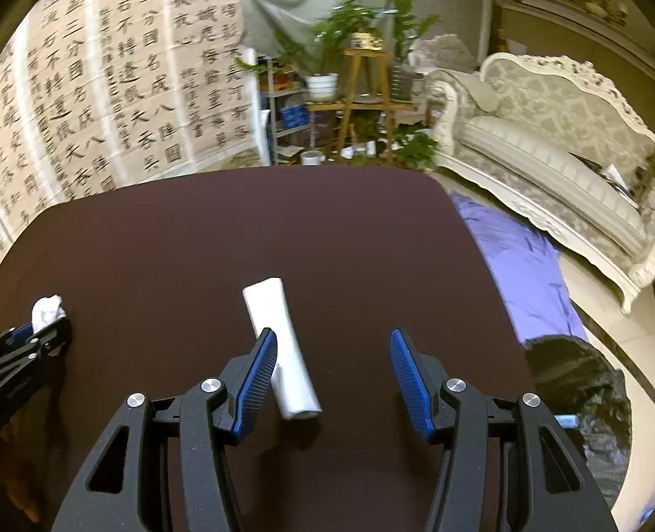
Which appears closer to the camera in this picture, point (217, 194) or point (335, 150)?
point (217, 194)

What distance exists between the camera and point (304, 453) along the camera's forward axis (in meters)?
0.103

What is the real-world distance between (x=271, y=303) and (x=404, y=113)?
2482 mm

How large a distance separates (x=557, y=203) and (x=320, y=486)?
1.527 meters

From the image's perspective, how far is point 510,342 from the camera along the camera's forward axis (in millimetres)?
140

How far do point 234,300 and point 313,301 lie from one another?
0.171 ft

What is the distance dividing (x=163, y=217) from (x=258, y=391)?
23.5 centimetres

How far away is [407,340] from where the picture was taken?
0.333 ft

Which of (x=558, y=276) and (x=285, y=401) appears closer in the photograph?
(x=285, y=401)

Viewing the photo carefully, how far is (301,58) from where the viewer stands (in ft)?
3.213

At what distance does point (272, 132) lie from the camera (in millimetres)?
1279

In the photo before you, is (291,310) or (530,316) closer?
(291,310)

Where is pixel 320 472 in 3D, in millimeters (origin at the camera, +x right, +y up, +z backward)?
(-4, -96, -97)

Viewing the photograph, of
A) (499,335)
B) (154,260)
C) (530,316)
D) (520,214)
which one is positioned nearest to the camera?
(499,335)

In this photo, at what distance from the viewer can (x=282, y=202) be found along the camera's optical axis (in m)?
0.245

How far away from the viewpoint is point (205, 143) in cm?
92.9

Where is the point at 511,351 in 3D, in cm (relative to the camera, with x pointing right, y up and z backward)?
(11.7, -5.5, -13.5)

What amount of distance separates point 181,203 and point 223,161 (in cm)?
91.8

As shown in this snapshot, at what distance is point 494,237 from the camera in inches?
44.36

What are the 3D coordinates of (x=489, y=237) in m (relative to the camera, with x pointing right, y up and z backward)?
(0.796, 0.145, -1.129)

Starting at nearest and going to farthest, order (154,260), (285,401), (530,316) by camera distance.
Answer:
(285,401) → (154,260) → (530,316)

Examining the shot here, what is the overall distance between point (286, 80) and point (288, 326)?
1.459 m

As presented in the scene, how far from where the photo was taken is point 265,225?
0.221 metres
